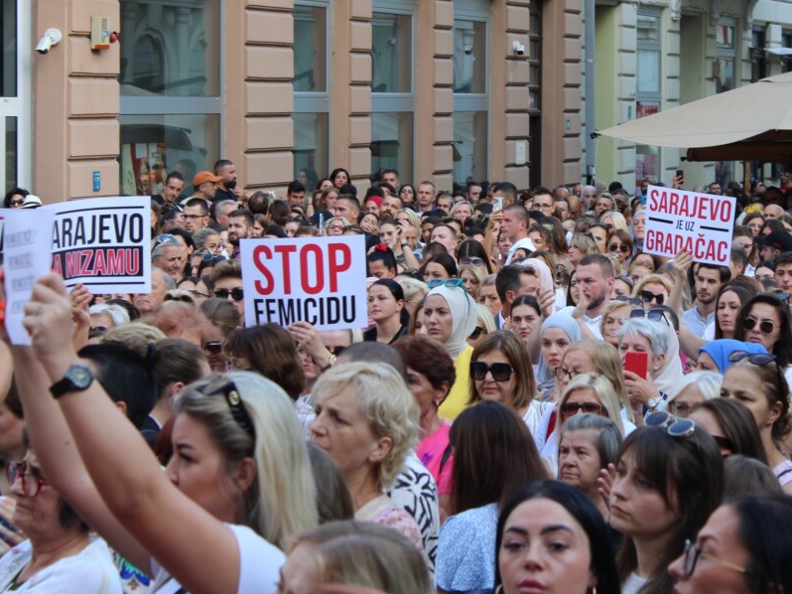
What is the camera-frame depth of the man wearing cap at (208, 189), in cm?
1614.1
